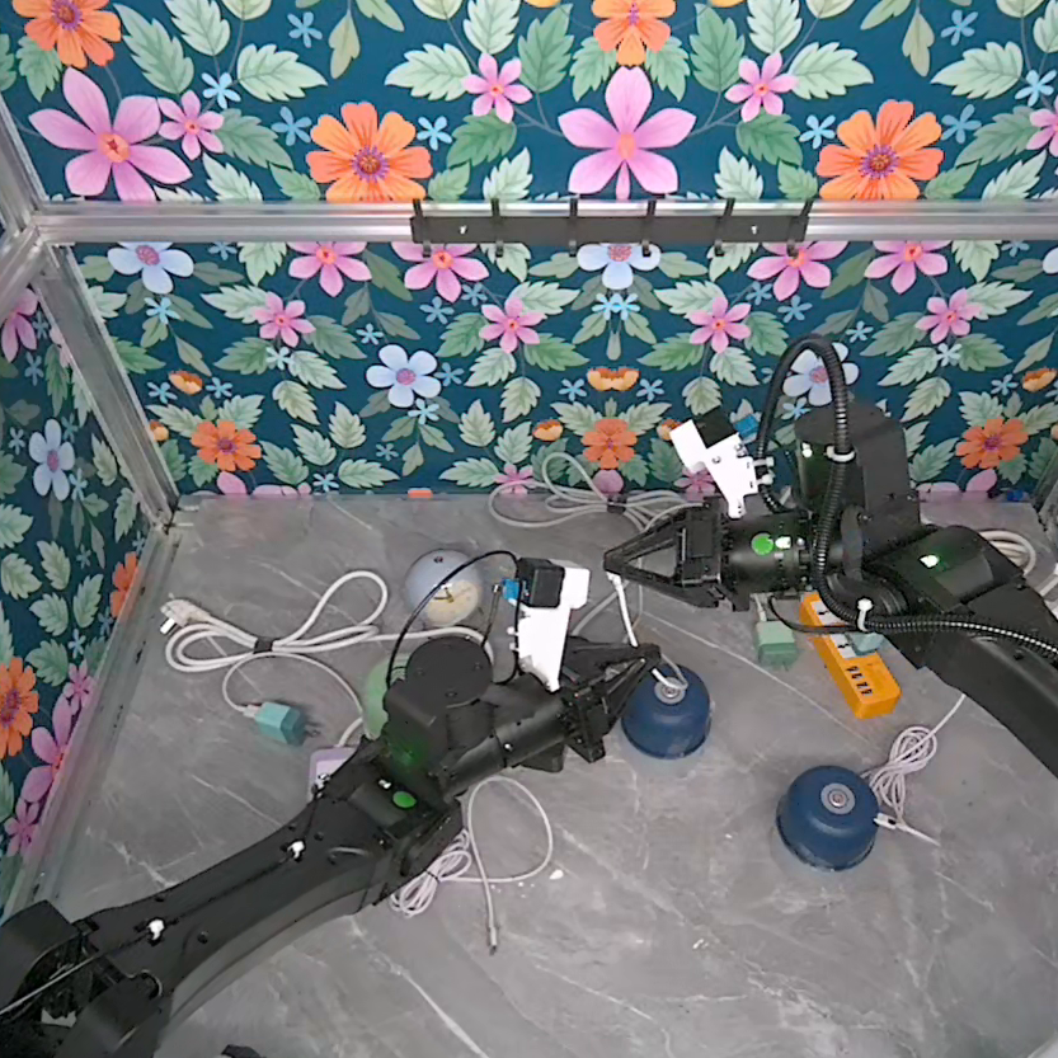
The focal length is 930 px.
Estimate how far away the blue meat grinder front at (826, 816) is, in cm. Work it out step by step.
True span ≈ 9.5 cm
Edge pixels: (826, 762), (826, 869)
Span in the image = 869 - 762 = 107 px
Distance = focal length × true span / span in the image = 930 × 9.5 / 107 = 82.6 cm
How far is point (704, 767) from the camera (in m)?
0.982
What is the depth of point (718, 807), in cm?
95.7
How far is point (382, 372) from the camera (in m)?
1.108
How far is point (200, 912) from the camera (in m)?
0.485
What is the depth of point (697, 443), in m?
0.698
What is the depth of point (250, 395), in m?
1.136
